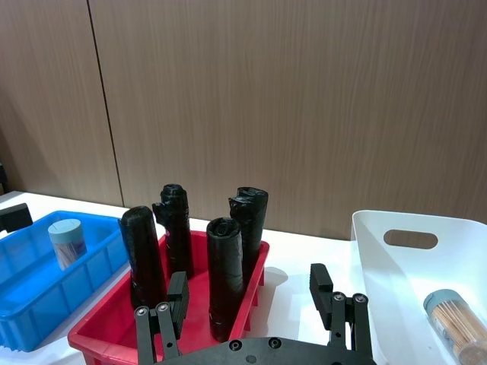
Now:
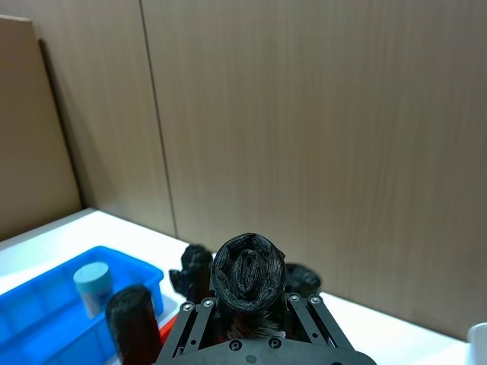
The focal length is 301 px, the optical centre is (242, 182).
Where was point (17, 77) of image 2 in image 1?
out of view
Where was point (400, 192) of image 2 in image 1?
[309, 143]
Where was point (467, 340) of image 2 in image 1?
[350, 239]
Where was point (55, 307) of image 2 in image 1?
[22, 267]
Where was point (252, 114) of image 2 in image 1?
[198, 89]
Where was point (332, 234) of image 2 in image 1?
[264, 181]
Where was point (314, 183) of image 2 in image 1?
[249, 142]
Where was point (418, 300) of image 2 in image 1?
[323, 220]
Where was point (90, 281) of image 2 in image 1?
[66, 232]
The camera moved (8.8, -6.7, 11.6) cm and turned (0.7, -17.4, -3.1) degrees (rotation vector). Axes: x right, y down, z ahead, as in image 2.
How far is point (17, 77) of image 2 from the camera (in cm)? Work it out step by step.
In image 1: out of view, so can't triangulate
Depth by eye: about 71.8 cm
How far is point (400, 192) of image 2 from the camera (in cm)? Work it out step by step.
In image 1: (309, 143)
Lens distortion: small
Corrected for the turn = (309, 143) rotated by (-0.7, 17.4, 3.1) degrees = (417, 149)
Parallax in y = 149 - 192 = -43 px
Pixels from centre = 149 - 182 = -33 px
Depth = (focal length * move down - pixels from centre * move ahead) / parallax = (301 * (-6.7) - (-33) * 11.6) / (-43) = (-2016.7 - (-382.8)) / (-43) = -1633.9 / (-43) = 38.0 cm
